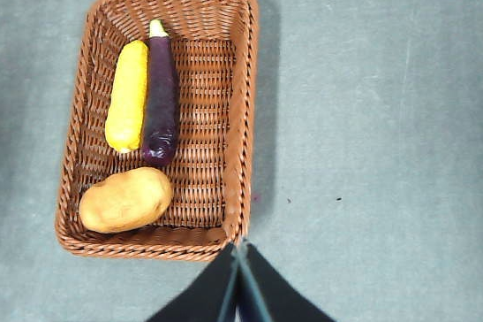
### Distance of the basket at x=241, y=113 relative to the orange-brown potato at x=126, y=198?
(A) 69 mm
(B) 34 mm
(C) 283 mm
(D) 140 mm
(D) 140 mm

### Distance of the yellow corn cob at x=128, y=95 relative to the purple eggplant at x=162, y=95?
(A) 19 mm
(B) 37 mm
(B) 37 mm

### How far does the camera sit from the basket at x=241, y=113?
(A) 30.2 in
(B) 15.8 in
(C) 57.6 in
(B) 15.8 in

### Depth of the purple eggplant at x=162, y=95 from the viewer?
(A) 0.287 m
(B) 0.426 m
(B) 0.426 m

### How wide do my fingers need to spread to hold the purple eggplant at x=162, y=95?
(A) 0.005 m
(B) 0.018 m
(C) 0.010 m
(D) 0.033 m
(D) 0.033 m

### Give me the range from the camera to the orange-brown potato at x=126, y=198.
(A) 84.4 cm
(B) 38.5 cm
(B) 38.5 cm

